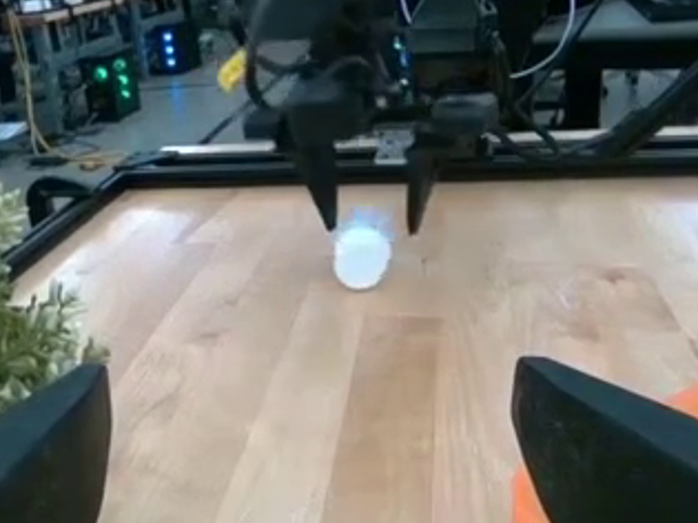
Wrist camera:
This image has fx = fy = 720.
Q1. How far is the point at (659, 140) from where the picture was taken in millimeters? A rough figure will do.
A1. The camera is 747 mm from the point at (659, 140).

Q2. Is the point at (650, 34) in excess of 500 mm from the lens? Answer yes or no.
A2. yes

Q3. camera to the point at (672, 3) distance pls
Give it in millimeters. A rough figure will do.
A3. About 1114 mm from the camera.

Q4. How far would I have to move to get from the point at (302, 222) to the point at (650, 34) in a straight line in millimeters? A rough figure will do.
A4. Around 701 mm, point to point.

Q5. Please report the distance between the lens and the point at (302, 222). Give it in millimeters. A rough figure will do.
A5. Maybe 654 mm.

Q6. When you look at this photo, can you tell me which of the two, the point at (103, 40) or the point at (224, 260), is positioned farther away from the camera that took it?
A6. I'd go with the point at (103, 40).

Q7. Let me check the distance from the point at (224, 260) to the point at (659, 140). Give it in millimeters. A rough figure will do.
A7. They're about 447 mm apart.

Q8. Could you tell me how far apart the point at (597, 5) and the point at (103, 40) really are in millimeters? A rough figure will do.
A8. Estimated: 4127 mm.

